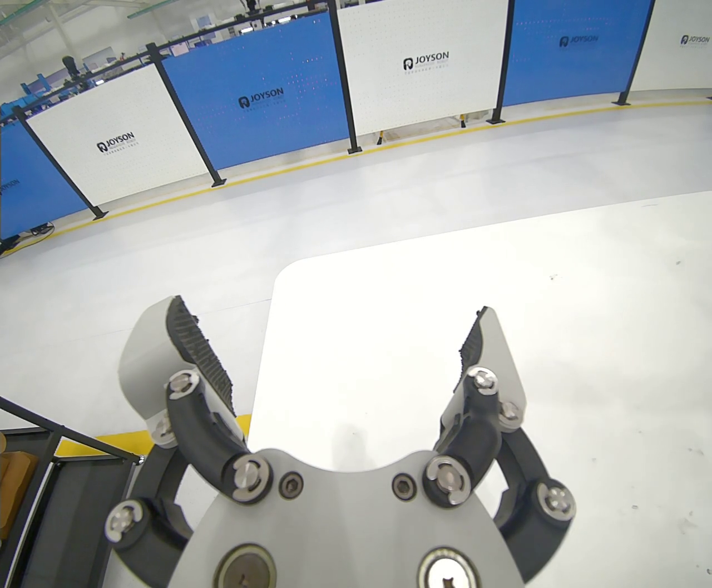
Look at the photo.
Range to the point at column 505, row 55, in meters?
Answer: 2.166 meters.
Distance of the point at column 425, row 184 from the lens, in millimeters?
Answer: 1947 millimeters.
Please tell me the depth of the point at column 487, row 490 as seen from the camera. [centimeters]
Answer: 19.9 centimeters.
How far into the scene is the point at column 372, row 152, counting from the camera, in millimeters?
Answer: 2535 millimeters.
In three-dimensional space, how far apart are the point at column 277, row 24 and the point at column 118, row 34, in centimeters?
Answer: 182.4 centimeters.
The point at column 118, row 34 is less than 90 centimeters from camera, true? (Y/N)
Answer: N.
